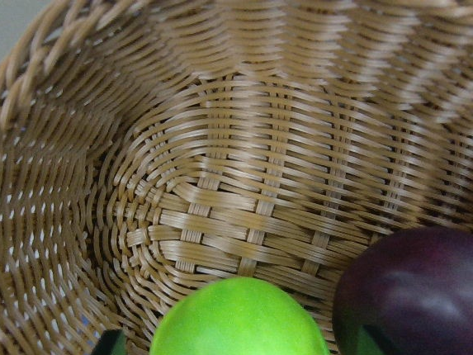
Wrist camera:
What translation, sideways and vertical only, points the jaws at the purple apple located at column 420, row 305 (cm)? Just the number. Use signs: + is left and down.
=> (-6.9, -1.8)
